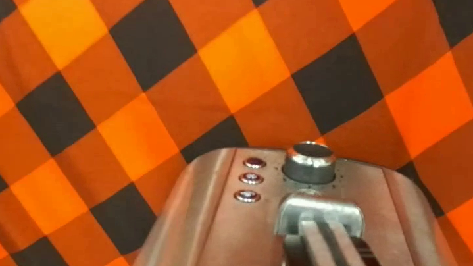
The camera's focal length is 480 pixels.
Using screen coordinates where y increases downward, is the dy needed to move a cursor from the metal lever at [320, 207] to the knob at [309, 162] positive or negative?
negative

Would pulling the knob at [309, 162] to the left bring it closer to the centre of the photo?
yes

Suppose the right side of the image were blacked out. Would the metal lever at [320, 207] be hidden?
yes

